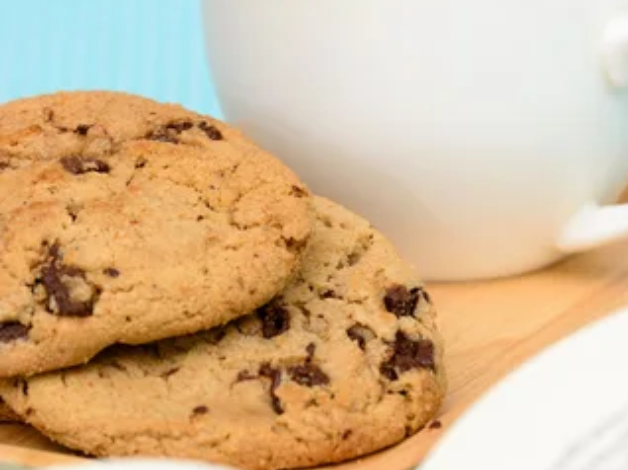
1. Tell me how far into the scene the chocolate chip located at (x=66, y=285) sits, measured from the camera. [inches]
18.2 in.
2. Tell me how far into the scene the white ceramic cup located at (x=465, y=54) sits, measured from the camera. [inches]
20.0 in.
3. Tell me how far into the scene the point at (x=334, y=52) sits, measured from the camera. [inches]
20.2 in.
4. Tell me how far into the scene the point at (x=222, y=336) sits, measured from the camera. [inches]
18.8 in.
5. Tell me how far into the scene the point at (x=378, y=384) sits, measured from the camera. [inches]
18.5 in.
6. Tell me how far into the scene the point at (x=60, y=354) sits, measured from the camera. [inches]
18.1 in.
